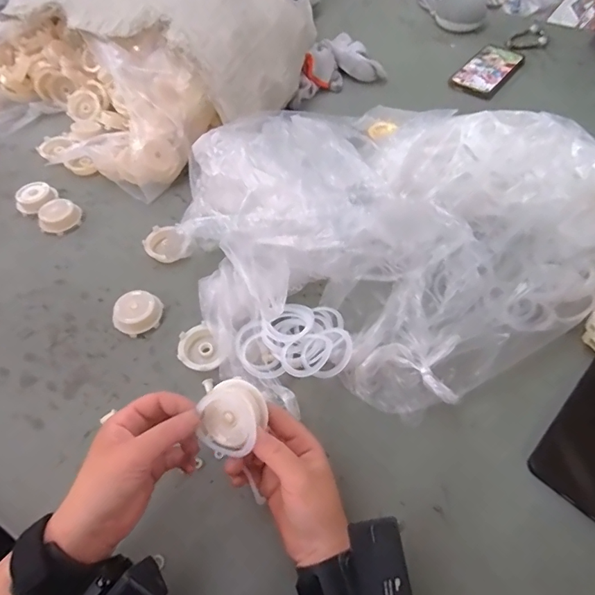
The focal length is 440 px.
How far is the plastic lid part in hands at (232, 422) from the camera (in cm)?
34.1
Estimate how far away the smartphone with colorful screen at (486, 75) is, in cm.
78.6
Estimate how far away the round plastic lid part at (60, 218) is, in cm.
58.8
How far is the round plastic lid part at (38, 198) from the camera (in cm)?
60.6
